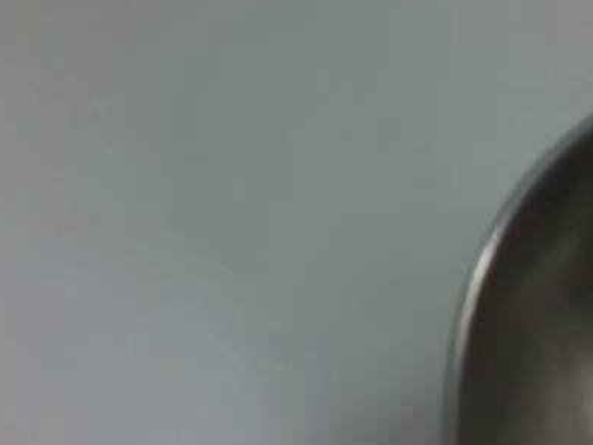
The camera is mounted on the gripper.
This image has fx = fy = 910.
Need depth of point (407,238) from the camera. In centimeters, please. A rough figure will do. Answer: Roughly 30 centimeters.
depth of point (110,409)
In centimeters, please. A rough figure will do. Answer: That's 27 centimeters.
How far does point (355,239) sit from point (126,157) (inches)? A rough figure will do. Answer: They're about 3 inches apart.
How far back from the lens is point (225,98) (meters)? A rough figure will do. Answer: Around 0.33 meters.
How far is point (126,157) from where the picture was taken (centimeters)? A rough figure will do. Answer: About 32 centimeters.
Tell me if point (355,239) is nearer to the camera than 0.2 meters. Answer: no
